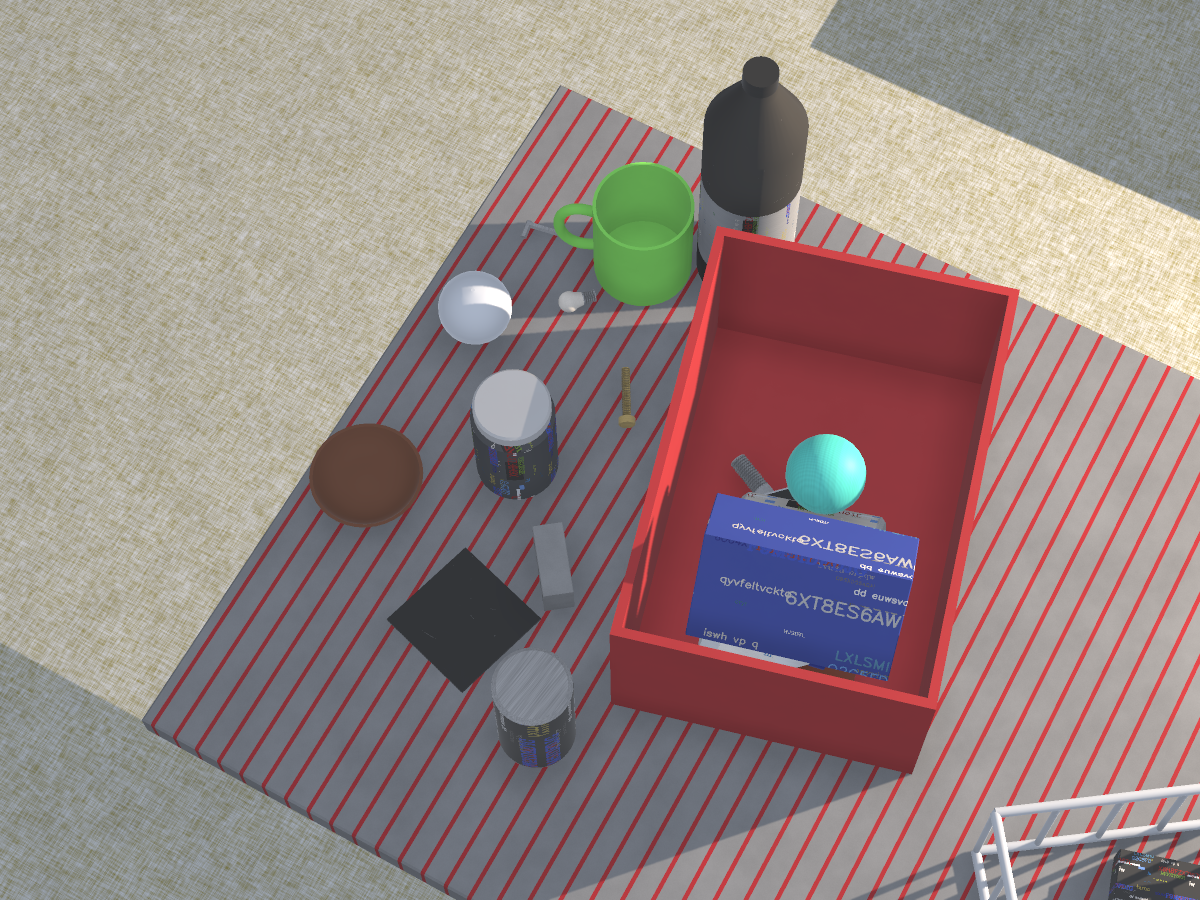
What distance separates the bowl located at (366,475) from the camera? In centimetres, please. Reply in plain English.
The bowl located at (366,475) sits about 210 cm away.

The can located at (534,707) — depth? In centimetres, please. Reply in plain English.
Estimated at 188 cm.

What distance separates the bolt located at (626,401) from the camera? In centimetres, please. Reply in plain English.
Its depth is about 212 cm.

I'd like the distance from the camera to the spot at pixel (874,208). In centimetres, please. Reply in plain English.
It's about 296 cm away.

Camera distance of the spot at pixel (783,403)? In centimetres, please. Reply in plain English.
The spot at pixel (783,403) sits about 212 cm away.

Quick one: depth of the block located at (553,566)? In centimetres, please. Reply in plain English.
I'd estimate 202 cm.

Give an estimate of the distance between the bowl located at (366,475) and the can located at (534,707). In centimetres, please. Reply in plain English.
Straight line: 32 cm.

